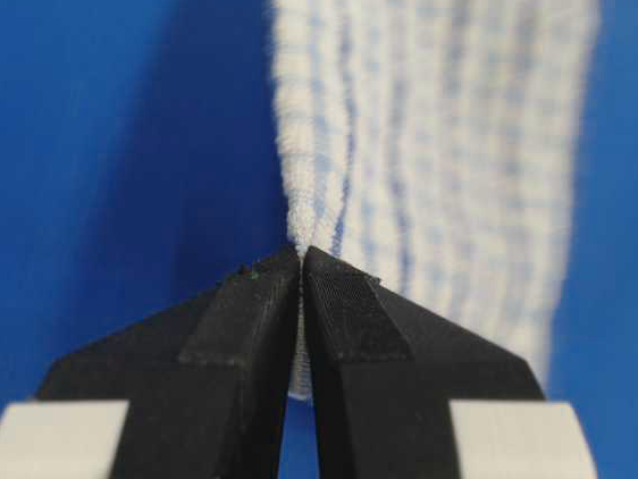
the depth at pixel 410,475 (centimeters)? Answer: roughly 7.3 cm
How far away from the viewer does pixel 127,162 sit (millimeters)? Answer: roughly 238 mm
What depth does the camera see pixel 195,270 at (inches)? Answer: roughly 9.3 in
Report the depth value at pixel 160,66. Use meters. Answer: roughly 0.243 m
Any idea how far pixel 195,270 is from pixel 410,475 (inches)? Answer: roughly 6.7 in
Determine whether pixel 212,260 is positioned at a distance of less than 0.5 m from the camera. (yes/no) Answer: yes
